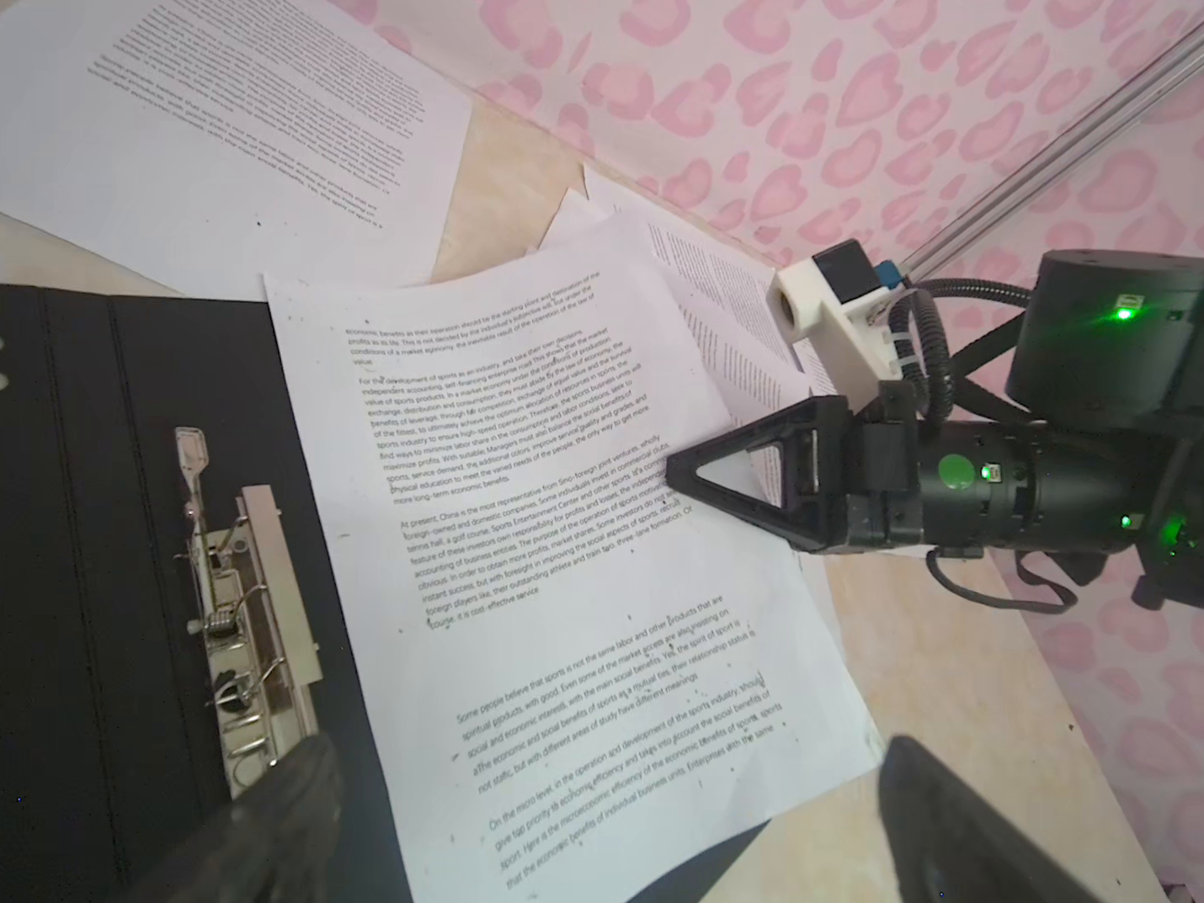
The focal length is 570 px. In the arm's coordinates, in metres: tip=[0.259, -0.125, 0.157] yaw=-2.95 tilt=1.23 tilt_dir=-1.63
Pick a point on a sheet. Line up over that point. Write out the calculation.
Sheet: pixel (172, 111)
Where the gripper would land: (339, 855)
Offset right in the image ≈ -0.164 m
Offset up in the image ≈ 0.287 m
Image right, in the arm's axes = (cos(yaw), sin(yaw)) = (cos(-2.95), sin(-2.95)) = (-0.982, -0.190)
Image up, in the arm's axes = (-sin(yaw), cos(yaw)) = (0.190, -0.982)
Move = offset right × image right + offset up × image up = -0.164 × (-0.982, -0.190) + 0.287 × (0.190, -0.982) = (0.216, -0.251) m
Target = tip + move = (0.259, -0.125) + (0.216, -0.251) = (0.475, -0.376) m
Length of the move = √(0.216² + (-0.251)²) = 0.331 m
Lined up before the move (within 0.02 m)? 0.331 ≥ 0.02, so no
